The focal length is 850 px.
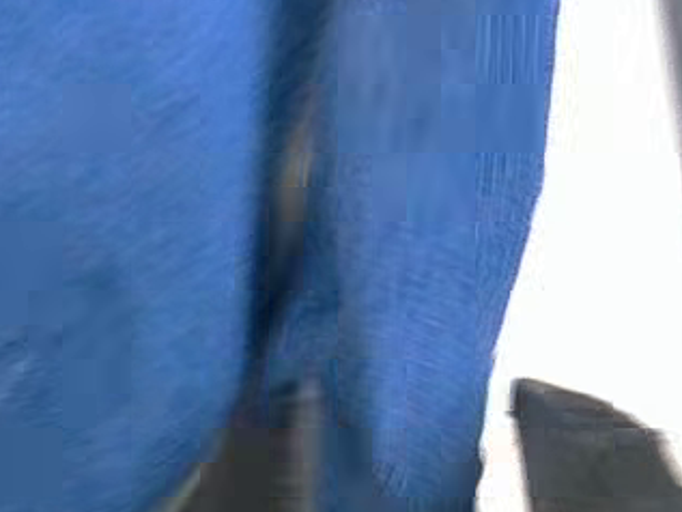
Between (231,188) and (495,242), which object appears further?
(231,188)

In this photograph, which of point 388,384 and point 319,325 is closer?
point 388,384

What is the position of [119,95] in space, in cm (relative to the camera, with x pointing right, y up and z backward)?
(-3.8, 2.7, -14.8)

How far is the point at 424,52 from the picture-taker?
0.10m

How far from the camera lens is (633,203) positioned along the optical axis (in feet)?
0.58

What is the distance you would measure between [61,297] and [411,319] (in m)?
0.06

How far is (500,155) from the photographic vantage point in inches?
3.62

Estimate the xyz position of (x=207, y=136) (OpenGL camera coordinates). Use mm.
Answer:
(-23, 20, -149)

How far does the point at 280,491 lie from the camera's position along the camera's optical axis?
0.08 meters

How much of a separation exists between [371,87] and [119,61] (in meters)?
0.07

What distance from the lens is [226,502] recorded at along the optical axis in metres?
0.07

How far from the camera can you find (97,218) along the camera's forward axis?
133 millimetres

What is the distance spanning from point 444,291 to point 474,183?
1.2cm

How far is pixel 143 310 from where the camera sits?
12.7 cm

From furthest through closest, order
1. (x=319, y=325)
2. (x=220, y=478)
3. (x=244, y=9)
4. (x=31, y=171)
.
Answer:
(x=244, y=9) > (x=31, y=171) > (x=319, y=325) > (x=220, y=478)

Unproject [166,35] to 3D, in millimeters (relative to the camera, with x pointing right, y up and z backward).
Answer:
(-32, 40, -158)

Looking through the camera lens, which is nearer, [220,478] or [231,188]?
[220,478]

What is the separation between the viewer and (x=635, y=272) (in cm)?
16.9

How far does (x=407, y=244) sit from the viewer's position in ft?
0.30

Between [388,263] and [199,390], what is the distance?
0.05 meters

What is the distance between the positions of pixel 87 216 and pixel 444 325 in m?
0.07

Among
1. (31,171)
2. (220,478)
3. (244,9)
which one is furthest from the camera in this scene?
(244,9)
